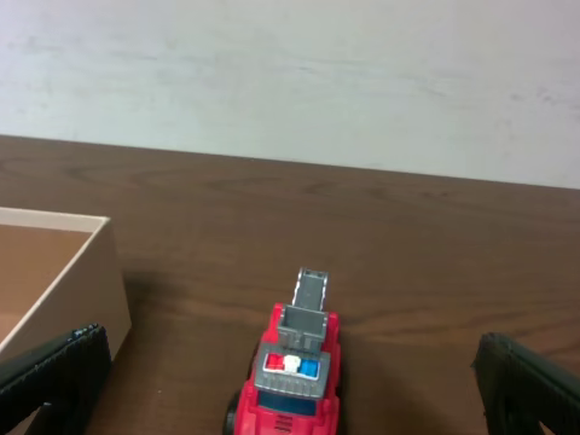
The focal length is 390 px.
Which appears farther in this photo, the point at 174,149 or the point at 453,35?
the point at 174,149

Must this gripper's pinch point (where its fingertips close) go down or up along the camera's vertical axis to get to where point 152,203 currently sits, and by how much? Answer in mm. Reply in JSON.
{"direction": "up", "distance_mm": 51}

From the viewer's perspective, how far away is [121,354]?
0.961 feet

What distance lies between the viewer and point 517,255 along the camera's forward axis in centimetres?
44.1

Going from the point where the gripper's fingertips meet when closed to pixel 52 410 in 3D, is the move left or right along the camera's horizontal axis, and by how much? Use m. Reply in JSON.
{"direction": "left", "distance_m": 0.048}

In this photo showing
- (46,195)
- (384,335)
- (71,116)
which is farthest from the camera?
(71,116)

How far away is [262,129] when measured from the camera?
574mm

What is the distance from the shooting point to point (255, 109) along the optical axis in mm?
559

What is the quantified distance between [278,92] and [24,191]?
35.0cm

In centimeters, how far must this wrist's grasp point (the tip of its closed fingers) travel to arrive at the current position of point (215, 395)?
20.3

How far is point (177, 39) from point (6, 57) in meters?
0.256

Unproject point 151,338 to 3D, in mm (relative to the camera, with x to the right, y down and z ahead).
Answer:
(-108, 95, 307)

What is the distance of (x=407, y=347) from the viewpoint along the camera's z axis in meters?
0.317

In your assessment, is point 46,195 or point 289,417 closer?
point 289,417

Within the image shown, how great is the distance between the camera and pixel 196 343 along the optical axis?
1.004 ft

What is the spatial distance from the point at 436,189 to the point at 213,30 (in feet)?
1.249

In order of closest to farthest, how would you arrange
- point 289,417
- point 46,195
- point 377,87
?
point 289,417 < point 46,195 < point 377,87

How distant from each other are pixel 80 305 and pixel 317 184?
1.237ft

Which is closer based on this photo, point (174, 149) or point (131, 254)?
point (131, 254)

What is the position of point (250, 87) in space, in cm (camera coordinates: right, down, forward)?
(-5.4, -18.0, 54.3)

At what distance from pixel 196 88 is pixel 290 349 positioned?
0.440 meters

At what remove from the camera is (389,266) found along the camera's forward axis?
406mm

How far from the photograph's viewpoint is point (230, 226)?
450 mm

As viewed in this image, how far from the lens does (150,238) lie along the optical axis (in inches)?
16.47

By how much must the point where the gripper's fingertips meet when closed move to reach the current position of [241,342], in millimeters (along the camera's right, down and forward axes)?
(-38, 64, 215)

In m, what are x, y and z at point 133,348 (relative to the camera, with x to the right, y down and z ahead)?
(-0.119, 0.100, 0.298)

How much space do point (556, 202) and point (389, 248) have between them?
0.310 meters
